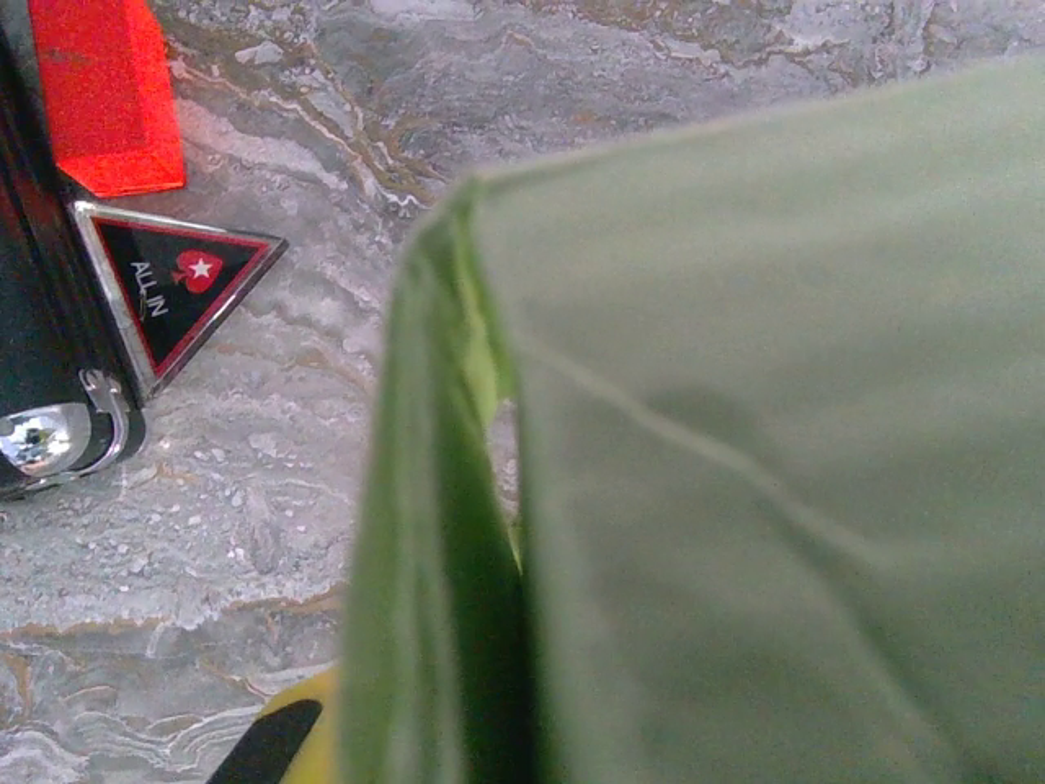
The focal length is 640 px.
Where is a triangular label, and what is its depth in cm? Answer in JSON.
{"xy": [172, 276], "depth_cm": 21.8}
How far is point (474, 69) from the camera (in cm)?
24.7
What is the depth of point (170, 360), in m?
0.217
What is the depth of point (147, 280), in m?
0.216
